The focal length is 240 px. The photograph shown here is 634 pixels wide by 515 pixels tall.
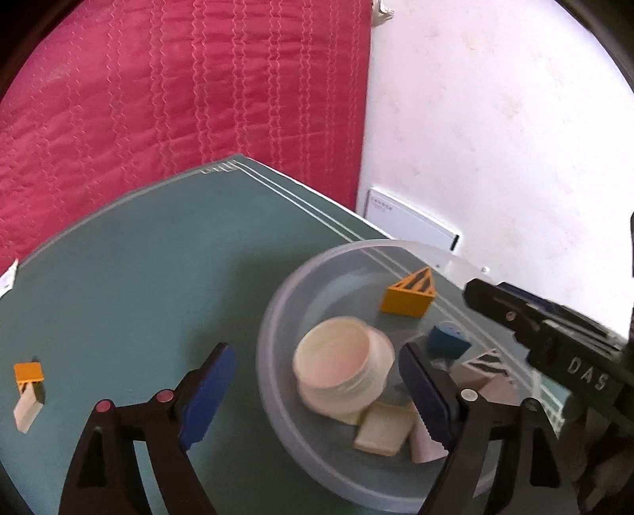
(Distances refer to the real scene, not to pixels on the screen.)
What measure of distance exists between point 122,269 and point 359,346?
0.289m

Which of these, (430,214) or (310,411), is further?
(430,214)

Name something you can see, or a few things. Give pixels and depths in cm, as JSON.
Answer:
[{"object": "cream cup", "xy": [343, 370], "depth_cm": 14.0}]

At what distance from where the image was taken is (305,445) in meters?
0.106

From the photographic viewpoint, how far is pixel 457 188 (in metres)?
0.645

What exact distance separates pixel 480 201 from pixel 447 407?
0.755 meters

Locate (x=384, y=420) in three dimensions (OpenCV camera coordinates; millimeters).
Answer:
(41, 89, 129)

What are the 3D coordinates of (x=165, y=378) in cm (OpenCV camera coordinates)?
(-12.1, 8.0, 15.4)

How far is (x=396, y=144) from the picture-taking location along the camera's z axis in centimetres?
73.9

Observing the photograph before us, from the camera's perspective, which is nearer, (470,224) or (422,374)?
(422,374)

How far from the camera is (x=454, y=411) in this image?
6.3 cm

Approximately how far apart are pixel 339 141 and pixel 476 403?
0.856m

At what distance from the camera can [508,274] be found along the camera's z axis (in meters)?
0.613

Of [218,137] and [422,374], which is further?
[218,137]

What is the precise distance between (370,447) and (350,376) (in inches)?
2.12

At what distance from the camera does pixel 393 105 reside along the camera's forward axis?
658mm

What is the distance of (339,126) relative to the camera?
707 millimetres

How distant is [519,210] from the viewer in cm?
50.5
